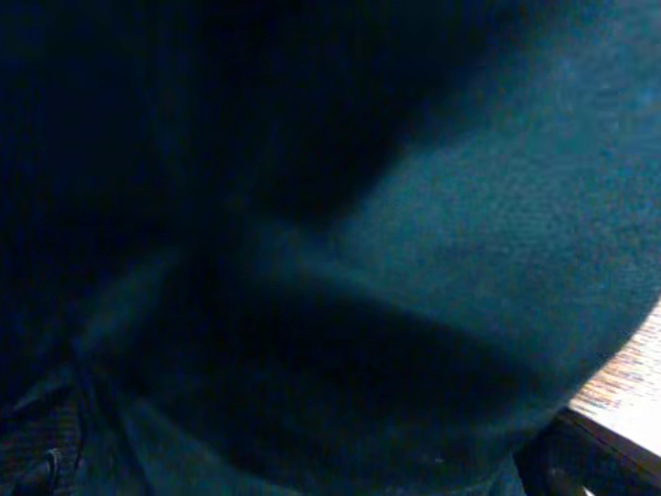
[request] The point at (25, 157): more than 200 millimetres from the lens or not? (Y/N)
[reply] N
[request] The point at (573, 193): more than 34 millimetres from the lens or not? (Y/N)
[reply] Y
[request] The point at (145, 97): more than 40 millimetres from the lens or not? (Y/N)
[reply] Y
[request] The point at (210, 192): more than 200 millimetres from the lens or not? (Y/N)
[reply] N
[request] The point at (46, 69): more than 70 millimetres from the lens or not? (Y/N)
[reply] Y
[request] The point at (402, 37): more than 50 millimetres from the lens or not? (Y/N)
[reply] Y
